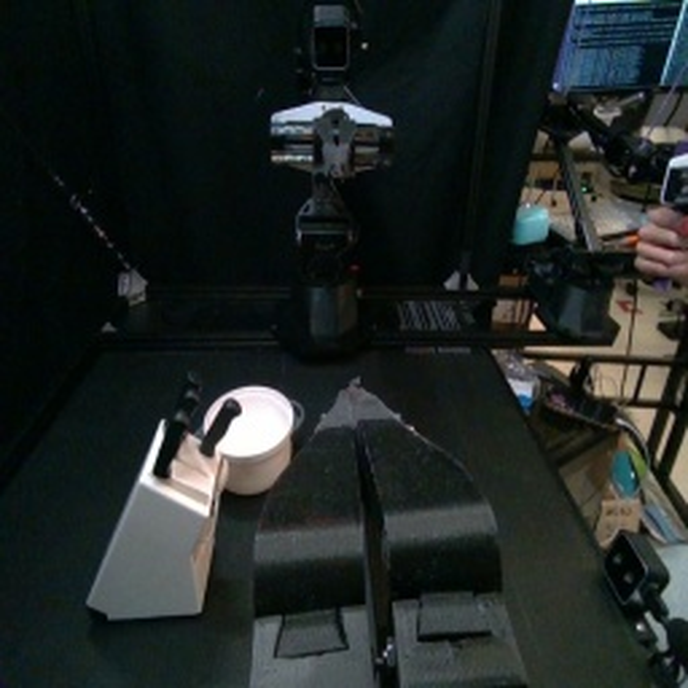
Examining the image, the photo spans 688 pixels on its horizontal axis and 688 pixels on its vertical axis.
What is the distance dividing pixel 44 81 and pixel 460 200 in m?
0.861

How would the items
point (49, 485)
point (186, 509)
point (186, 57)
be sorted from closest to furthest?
1. point (186, 509)
2. point (49, 485)
3. point (186, 57)

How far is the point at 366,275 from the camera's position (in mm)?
1061

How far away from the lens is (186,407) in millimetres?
376

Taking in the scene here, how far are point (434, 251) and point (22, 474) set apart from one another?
882mm

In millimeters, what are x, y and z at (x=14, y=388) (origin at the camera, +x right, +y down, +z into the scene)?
(-515, 48, 649)

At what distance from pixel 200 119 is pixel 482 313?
74.6 centimetres

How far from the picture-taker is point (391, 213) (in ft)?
3.289

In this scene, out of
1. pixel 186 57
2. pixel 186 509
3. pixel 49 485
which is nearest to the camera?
pixel 186 509

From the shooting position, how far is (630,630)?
43.2 cm

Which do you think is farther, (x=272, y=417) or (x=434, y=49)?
(x=434, y=49)

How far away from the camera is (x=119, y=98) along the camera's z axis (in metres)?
0.898

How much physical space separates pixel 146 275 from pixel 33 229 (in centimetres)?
35.2

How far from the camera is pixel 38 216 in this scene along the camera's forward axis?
2.314ft

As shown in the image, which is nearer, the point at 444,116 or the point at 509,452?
the point at 509,452

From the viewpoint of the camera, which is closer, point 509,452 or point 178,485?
point 178,485

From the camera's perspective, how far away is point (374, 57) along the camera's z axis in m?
0.913

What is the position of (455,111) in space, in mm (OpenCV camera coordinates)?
(245, -393, 932)

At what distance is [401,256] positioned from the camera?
3.421 feet

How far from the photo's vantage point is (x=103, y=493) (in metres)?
0.562

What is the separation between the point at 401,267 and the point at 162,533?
78.2cm

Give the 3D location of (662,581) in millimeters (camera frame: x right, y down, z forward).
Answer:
(319, 177, 420)

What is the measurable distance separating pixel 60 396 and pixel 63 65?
0.458 metres
